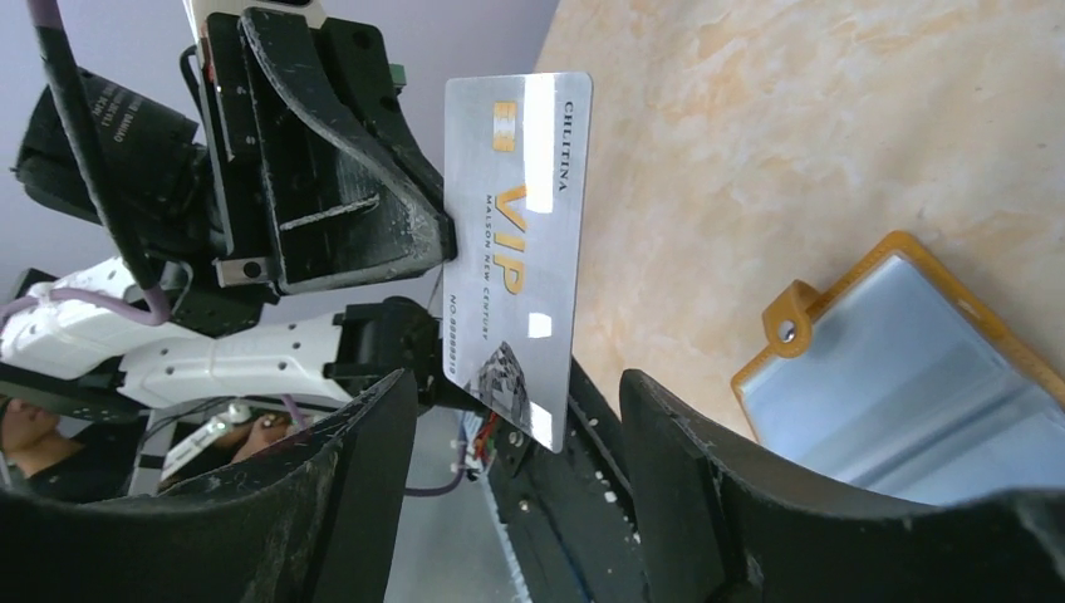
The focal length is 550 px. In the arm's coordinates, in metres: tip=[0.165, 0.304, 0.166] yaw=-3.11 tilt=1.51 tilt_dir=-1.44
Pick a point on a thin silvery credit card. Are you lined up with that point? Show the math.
Thin silvery credit card: at (515, 116)
Spot straight below the gripper: (518, 380)
Gap right in the image ≈ 0.049 m
Gap up in the image ≈ 0.038 m
Image right, in the arm's axes = (cos(yaw), sin(yaw)) = (cos(-3.11), sin(-3.11)) = (-1.000, -0.032)
Image up, in the arm's axes = (-sin(yaw), cos(yaw)) = (0.032, -1.000)
Move = gap right × image right + gap up × image up = 0.049 × (-1.000, -0.032) + 0.038 × (0.032, -1.000) = (-0.048, -0.040) m
Target = tip + move = (0.165, 0.304) + (-0.048, -0.040) = (0.117, 0.264) m
Distance to move = √((-0.048)² + (-0.040)²) = 0.062 m
Lined up (within 0.02 m)? 0.062 ≥ 0.02, so no
